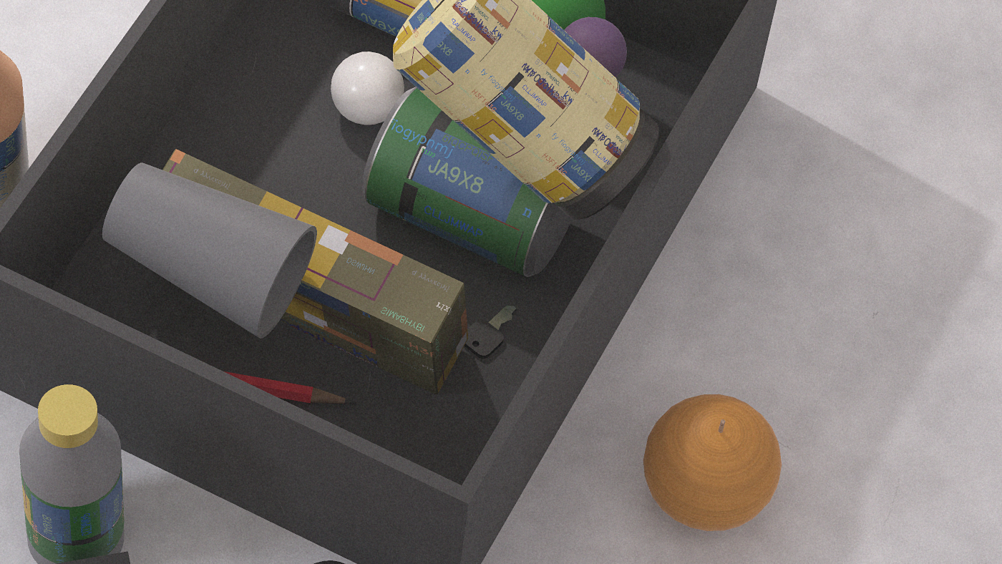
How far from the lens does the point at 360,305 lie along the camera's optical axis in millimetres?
1833

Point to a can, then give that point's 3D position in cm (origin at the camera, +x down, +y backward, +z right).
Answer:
(458, 189), at (-5.2, -189.9, -2.4)

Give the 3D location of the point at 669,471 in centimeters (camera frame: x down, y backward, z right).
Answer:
(10.2, -182.6, 9.1)

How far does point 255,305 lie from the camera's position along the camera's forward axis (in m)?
1.781

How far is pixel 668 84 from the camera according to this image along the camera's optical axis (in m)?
2.028

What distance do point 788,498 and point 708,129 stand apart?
217mm

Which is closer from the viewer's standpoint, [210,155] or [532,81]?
[532,81]

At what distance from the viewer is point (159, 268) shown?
180.4 cm

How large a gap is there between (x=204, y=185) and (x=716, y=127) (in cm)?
31.7

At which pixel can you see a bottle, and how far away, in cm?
(71,479), 174.1 cm

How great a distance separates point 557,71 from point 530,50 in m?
0.020

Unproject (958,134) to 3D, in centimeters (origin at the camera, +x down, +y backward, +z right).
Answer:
(-8.8, -202.7, 27.4)

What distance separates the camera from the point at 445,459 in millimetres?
1878

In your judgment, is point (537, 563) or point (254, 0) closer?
point (537, 563)

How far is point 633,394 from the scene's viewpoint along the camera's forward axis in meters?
1.913

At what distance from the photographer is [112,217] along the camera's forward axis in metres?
1.801

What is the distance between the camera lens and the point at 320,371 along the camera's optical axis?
74.90 inches
